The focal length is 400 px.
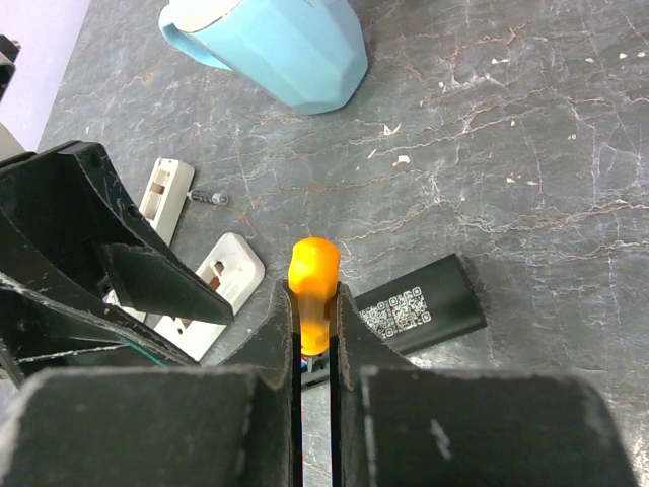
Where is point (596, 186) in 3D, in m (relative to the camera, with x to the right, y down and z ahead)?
(0.129, -0.027, 0.184)

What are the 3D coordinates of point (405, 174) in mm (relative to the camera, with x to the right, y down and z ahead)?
(50, -43, 241)

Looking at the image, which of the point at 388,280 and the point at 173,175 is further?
the point at 173,175

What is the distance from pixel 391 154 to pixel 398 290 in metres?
0.090

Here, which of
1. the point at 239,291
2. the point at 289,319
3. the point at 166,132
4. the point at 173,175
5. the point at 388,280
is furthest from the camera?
the point at 166,132

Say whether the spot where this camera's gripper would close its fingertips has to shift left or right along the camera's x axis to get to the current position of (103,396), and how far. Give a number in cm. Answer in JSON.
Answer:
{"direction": "left", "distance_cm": 1.6}

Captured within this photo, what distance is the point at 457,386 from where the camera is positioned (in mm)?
33

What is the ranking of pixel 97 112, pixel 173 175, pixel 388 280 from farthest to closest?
1. pixel 97 112
2. pixel 173 175
3. pixel 388 280

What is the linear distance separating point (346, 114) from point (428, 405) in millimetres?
266

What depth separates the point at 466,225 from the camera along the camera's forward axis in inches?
8.40

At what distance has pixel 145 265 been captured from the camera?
0.221 m

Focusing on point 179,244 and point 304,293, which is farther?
point 179,244

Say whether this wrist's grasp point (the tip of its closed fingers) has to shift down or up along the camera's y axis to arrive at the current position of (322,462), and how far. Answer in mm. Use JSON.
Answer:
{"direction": "down", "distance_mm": 107}

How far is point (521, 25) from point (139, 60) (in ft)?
1.407

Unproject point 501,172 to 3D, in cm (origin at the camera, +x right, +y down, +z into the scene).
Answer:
(9.5, -3.8, 21.0)

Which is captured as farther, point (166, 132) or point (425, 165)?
point (166, 132)

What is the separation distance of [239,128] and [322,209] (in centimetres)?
12.4

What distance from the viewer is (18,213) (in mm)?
181

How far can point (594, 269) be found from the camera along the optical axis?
177 millimetres

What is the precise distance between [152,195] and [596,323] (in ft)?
1.097

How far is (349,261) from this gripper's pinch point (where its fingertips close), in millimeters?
101

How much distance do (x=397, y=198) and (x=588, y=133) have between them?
0.333ft

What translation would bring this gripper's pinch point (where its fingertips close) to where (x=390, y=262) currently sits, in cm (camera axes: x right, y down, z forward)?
(4.2, -0.8, 8.3)

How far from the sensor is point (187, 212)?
1.146 ft

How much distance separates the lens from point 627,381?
16.2cm

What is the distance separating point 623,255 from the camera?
0.173 meters

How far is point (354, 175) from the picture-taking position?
0.262 metres
